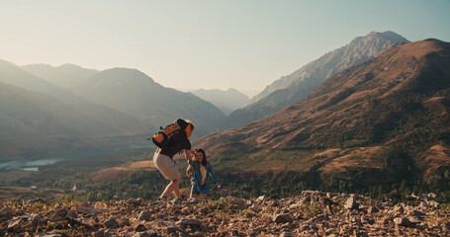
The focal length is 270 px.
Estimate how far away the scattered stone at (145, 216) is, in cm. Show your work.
Opposite edges: (138, 215), (151, 215)
Real span: about 34.8 cm
Apparent span = 151 - 138 = 13 px
Depth = focal length * real span / apparent span = 270 * 34.8 / 13 = 722.8 cm
